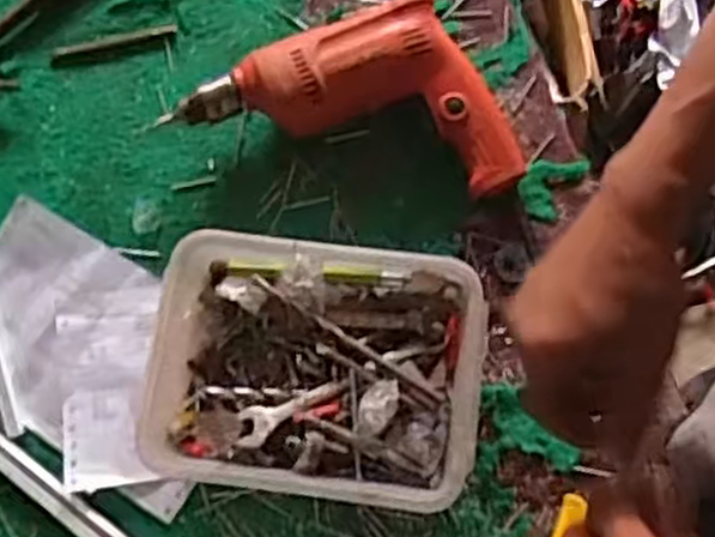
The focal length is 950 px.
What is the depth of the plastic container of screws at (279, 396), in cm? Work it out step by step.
Edge pixels: (148, 354), (479, 394)
Physical size ≈ 23.3 cm
Apparent size = sqrt((479 - 148)^2 + (394 - 354)^2) = 333 px
Distance from the camera = focal length * physical size / apparent size = 950 * 23.3 / 333 = 66.5 cm
